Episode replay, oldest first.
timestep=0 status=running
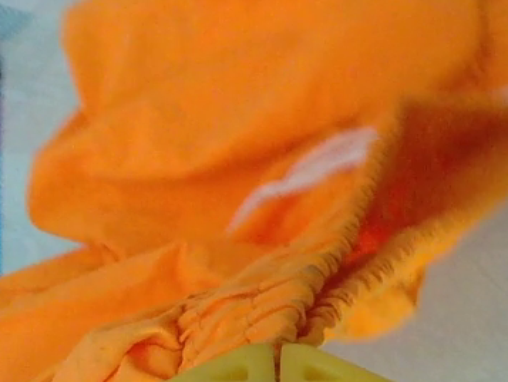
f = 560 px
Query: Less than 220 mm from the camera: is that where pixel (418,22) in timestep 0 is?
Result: No
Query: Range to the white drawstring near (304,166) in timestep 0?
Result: 312 mm
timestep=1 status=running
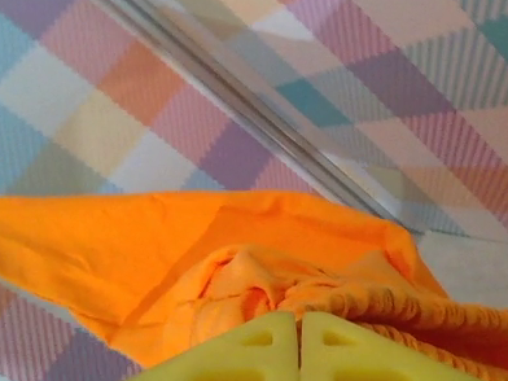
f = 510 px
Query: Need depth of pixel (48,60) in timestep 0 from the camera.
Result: 654 mm
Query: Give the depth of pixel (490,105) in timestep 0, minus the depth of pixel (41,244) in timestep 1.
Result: -154 mm
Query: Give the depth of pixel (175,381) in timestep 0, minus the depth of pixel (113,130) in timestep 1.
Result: -609 mm
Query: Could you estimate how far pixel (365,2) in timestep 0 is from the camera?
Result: 305 mm
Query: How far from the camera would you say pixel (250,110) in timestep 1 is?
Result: 741 mm
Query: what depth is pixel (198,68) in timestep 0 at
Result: 396 mm
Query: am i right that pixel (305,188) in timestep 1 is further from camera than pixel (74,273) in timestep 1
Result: Yes
